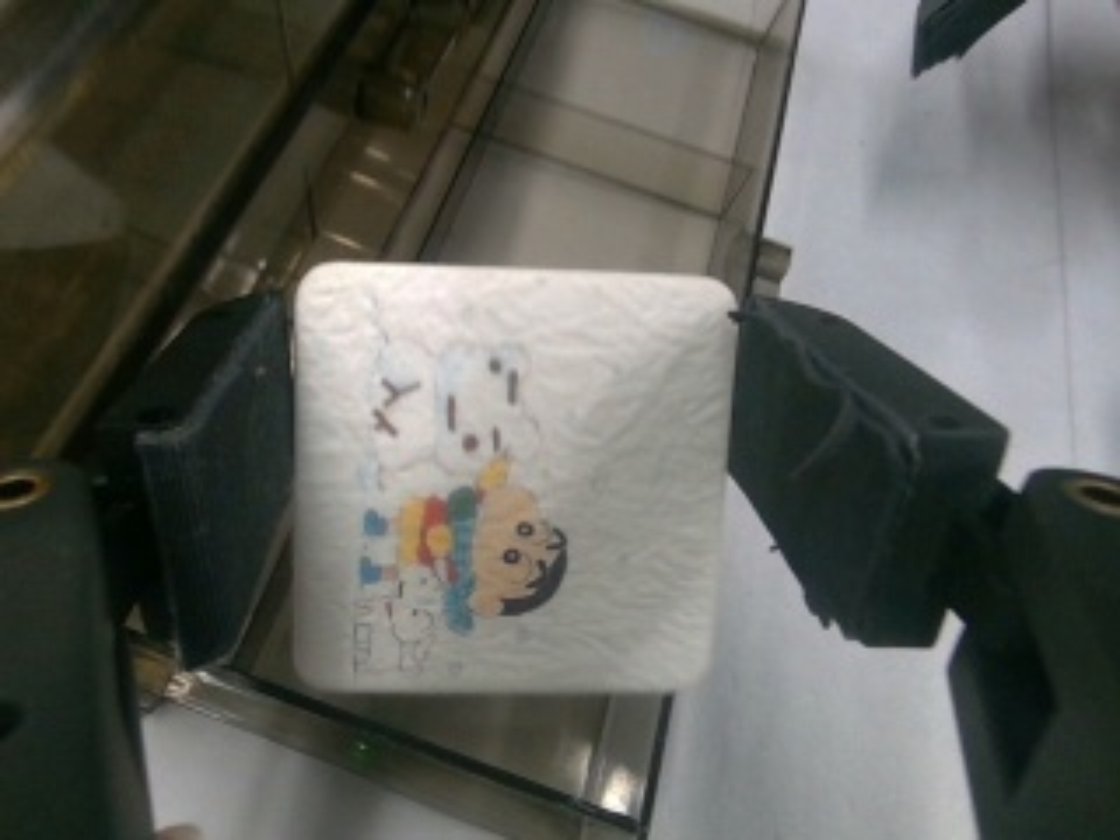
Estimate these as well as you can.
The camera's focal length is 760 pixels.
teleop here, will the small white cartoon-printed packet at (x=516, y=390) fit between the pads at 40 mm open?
no
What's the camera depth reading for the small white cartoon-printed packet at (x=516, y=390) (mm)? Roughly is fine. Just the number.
89
